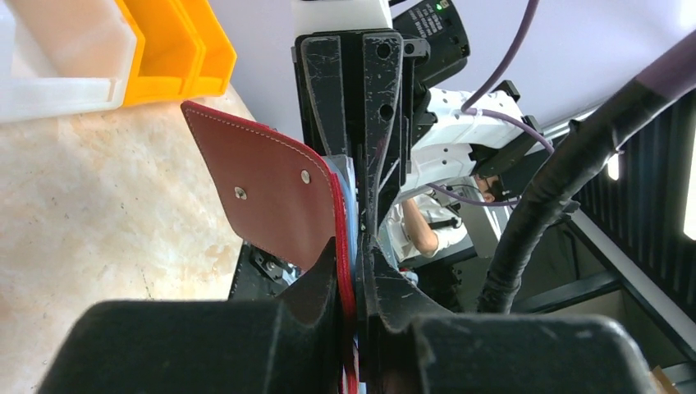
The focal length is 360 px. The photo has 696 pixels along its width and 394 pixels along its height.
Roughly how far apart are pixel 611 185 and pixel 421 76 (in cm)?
424.0

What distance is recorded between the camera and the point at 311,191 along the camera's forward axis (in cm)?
15.4

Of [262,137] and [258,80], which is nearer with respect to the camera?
[262,137]

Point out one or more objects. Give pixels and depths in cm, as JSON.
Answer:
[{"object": "white tray", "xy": [50, 69], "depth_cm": 30.6}]

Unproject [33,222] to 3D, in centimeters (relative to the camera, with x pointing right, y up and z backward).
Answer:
(-22.3, -1.7, -24.4)

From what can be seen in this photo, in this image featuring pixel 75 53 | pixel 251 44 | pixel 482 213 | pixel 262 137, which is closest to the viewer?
pixel 262 137

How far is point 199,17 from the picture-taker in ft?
1.675

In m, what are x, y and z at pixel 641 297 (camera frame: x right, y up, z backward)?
(2.884, -1.007, -3.514)

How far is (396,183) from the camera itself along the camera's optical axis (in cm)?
23.8

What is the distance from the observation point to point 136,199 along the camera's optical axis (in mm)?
341

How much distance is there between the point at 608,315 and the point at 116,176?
4880 millimetres

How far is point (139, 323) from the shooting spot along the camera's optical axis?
33 millimetres

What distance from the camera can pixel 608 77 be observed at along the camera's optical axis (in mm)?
803

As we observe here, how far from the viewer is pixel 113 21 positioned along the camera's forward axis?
0.966 ft

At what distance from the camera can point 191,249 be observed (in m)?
0.388

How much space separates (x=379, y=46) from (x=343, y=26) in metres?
0.026

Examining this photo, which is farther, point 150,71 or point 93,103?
point 150,71

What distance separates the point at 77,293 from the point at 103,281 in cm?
2.3
